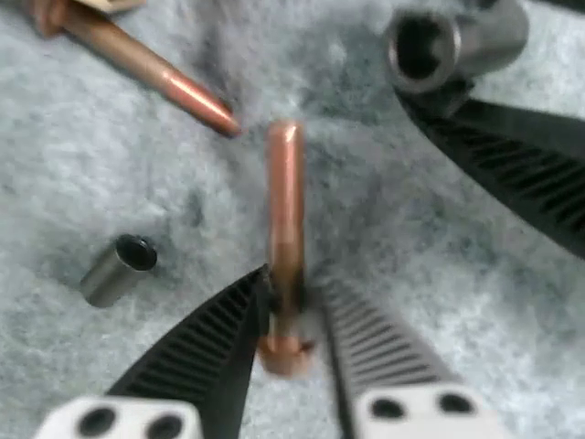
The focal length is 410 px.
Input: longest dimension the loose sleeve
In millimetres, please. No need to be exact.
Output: 38 millimeters
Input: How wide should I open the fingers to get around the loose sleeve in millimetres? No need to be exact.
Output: 18 millimeters
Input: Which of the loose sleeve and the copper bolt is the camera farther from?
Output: the loose sleeve
